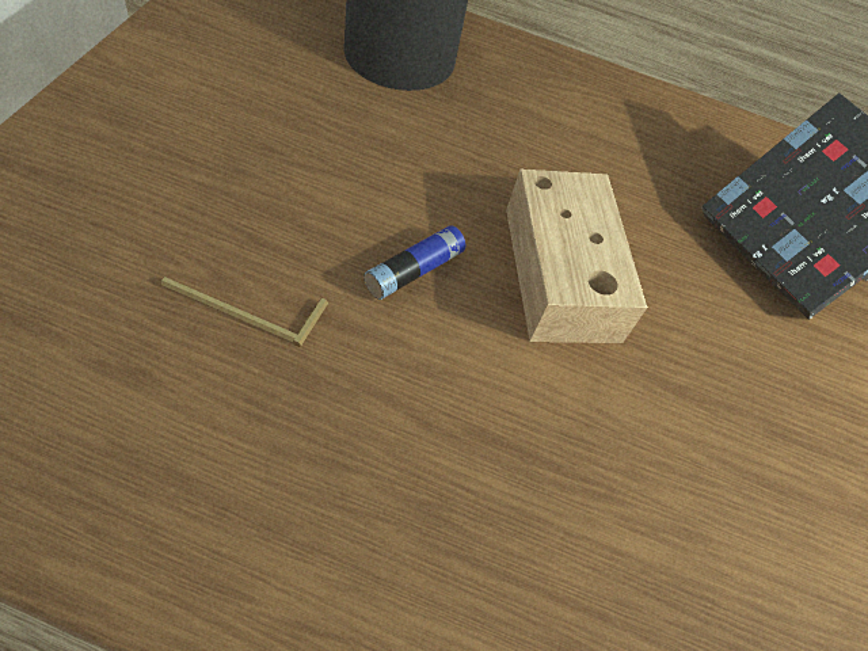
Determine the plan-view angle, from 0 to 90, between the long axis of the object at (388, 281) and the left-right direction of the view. 41 deg
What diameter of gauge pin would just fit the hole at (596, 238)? 0.9cm
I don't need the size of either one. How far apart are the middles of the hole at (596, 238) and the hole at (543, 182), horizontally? 5.0cm
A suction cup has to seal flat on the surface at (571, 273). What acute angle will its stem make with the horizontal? 90 deg
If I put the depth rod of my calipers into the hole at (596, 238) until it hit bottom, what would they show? 0.5cm
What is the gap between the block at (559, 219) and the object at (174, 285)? 11.7cm
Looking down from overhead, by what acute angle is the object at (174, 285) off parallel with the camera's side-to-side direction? 22 deg
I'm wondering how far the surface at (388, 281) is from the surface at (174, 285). 11.9cm
